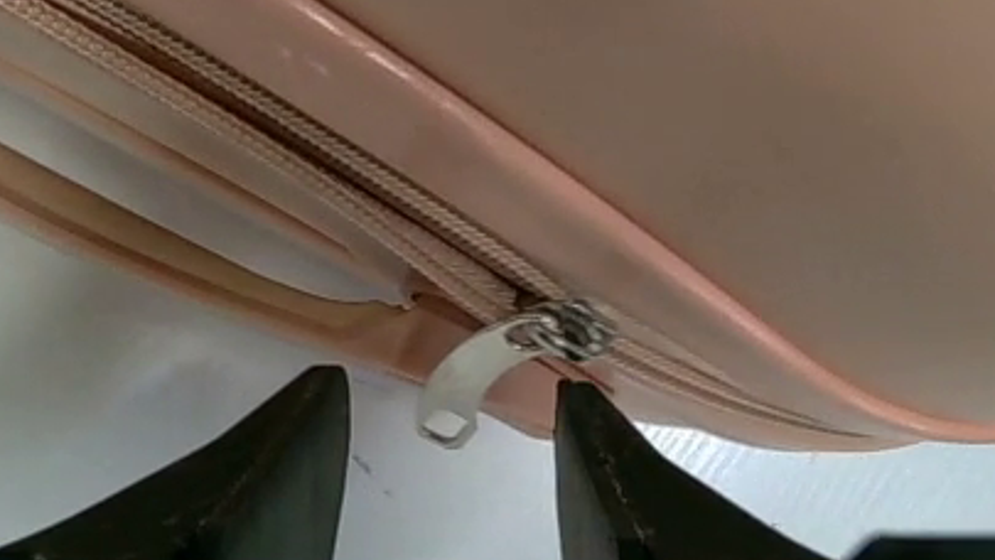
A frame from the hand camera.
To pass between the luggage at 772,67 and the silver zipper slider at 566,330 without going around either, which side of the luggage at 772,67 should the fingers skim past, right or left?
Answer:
left
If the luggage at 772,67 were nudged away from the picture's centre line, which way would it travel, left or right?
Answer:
right
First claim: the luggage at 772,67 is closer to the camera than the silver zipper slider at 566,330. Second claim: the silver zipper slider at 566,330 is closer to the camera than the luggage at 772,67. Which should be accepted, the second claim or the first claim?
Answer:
the first claim
